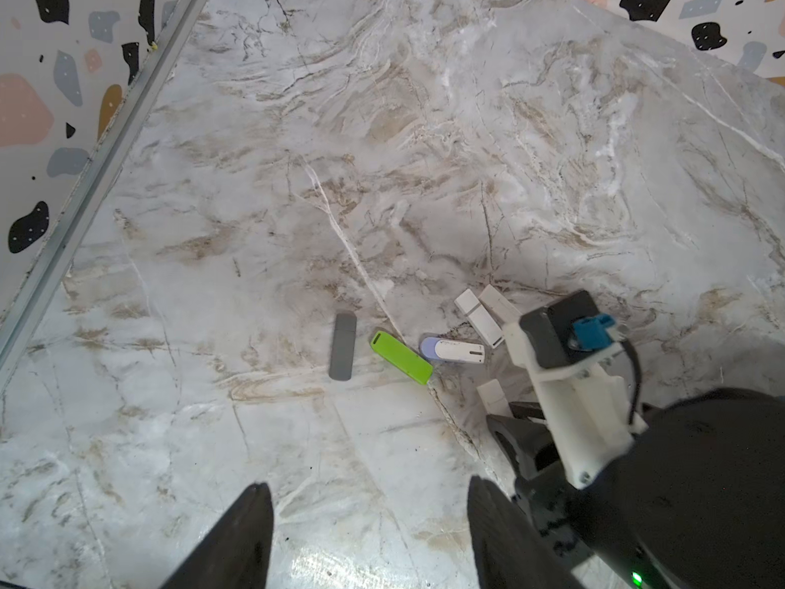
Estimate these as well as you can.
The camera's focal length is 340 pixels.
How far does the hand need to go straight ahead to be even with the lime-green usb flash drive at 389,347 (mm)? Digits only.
183
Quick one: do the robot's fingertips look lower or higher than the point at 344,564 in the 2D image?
higher
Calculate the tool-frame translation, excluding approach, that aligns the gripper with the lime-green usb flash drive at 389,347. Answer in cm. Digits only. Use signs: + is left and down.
(-1.5, 7.4)
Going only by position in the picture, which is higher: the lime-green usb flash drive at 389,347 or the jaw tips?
the lime-green usb flash drive at 389,347
